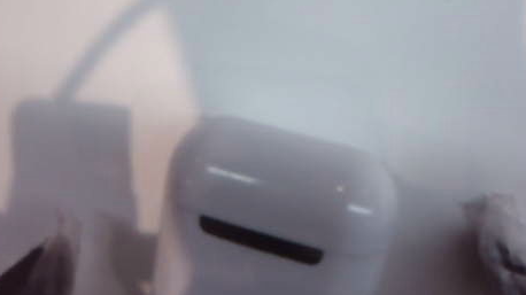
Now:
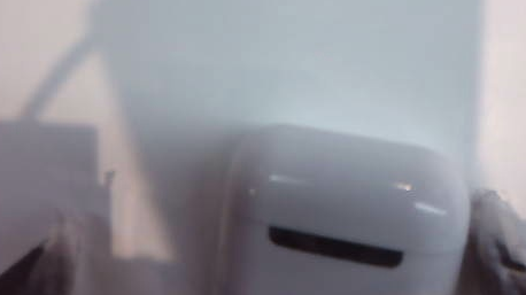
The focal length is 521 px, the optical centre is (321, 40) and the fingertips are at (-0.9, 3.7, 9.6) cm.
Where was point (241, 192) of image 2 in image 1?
[178, 182]
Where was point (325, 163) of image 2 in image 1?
[259, 158]
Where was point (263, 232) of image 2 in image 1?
[195, 221]
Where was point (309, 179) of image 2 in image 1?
[243, 173]
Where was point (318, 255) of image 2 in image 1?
[245, 247]
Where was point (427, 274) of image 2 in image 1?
[346, 274]
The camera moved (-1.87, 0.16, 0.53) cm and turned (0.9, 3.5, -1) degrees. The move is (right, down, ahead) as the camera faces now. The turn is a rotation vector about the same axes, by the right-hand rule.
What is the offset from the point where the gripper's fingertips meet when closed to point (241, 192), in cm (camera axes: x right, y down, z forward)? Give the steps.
Same point in image 1: (178, 182)
Lens distortion: small
Corrected for the turn = (178, 182) rotated by (-0.9, -3.5, 1) degrees = (140, 191)
Parallax in x = 140 − 241 = -101 px
Pixels from centre = 140 − 321 = -181 px
Depth = (focal length × move right − pixels from centre × move ahead) / parallax = (521 × (-1.87) − (-181) × 0.53) / (-101) = (-974.27 − (-95.93)) / (-101) = -878.34 / (-101) = 8.7 cm
Right of the camera = (x − centre x) × depth / focal length = (241 − 321) × 8.7 / 521 = -1.3 cm
Down from the camera = (y − centre y) × depth / focal length = (192 − 40) × 8.7 / 521 = 2.5 cm
From the fingertips = (right, down, depth) − fingertips = (-1.3, 2.5, 8.7) − (-0.9, 3.7, 9.6) = (-0.4, -1.2, -0.9) cm
Between the fingers? maybe
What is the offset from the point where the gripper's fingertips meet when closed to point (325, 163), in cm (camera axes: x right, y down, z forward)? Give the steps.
Same point in image 1: (259, 158)
Lens distortion: small
Corrected for the turn = (259, 158) rotated by (-0.9, -3.5, 1) degrees = (224, 166)
Parallax in x = 224 − 325 = -101 px
Pixels from centre = 224 − 321 = -97 px
Depth = (focal length × move right − pixels from centre × move ahead) / parallax = (521 × (-1.87) − (-97) × 0.53) / (-101) = (-974.27 − (-51.41)) / (-101) = -922.86 / (-101) = 9.1 cm
Right of the camera = (x − centre x) × depth / focal length = (325 − 321) × 9.1 / 521 = 0.1 cm
Down from the camera = (y − centre y) × depth / focal length = (163 − 40) × 9.1 / 521 = 2.1 cm
From the fingertips = (right, down, depth) − fingertips = (0.1, 2.1, 9.1) − (-0.9, 3.7, 9.6) = (1.0, -1.6, -0.5) cm
Between the fingers? maybe
